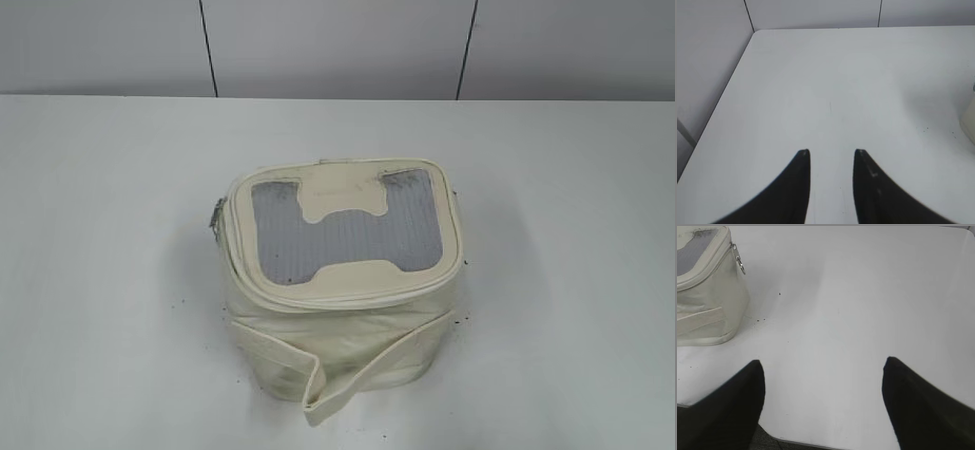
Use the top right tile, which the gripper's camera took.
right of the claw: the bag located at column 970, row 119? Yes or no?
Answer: Yes
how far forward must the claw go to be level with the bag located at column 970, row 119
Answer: Roughly 26.0 cm
